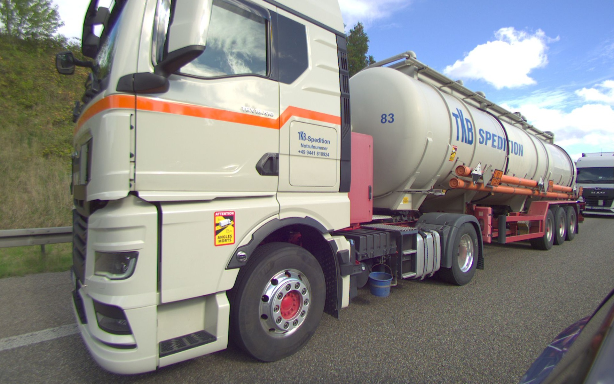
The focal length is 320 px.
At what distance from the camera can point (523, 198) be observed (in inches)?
325

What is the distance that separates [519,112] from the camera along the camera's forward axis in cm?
852

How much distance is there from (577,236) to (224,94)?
12653 mm

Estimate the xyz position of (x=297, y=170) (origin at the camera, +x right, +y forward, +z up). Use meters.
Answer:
(-0.05, 2.89, 0.16)

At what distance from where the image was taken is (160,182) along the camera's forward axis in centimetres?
216

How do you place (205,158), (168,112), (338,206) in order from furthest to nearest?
(338,206) > (205,158) > (168,112)

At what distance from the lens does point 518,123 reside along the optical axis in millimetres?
8841

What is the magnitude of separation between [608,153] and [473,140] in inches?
832

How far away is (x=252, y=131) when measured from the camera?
258 centimetres

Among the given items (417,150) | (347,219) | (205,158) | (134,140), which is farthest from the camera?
(417,150)

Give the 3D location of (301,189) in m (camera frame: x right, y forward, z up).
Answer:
(-0.02, 2.94, -0.01)

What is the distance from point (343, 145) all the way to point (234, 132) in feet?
4.10

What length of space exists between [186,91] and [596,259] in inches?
348

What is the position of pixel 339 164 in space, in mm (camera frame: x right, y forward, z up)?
(364, 3202, 226)

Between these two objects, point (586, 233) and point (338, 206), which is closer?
point (338, 206)

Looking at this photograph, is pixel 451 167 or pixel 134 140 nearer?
pixel 134 140

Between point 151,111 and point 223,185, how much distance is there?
2.30ft

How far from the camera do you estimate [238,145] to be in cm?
251

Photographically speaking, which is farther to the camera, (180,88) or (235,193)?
(235,193)

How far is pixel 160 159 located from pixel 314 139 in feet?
4.53

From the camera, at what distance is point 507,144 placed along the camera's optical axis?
261 inches

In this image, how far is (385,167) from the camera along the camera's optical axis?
4843mm

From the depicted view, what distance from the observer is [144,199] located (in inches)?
84.4
